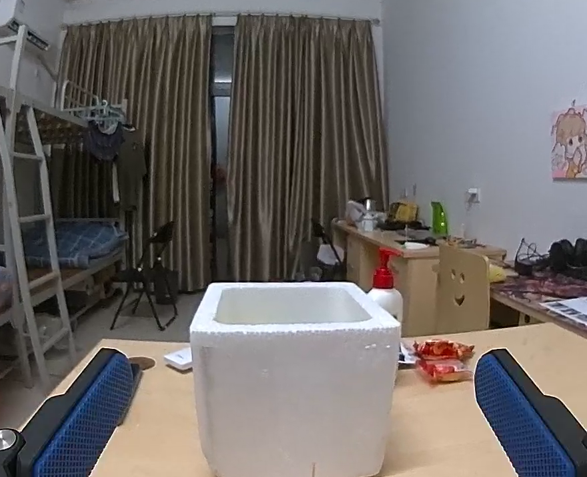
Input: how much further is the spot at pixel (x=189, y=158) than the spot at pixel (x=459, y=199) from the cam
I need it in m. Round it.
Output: 1.3 metres
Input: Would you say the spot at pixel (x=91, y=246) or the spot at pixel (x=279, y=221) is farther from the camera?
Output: the spot at pixel (x=279, y=221)
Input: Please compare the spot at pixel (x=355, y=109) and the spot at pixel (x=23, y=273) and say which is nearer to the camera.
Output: the spot at pixel (x=23, y=273)
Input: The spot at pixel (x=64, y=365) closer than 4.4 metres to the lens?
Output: yes
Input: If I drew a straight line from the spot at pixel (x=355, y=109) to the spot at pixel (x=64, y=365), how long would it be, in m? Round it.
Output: 3.2 metres
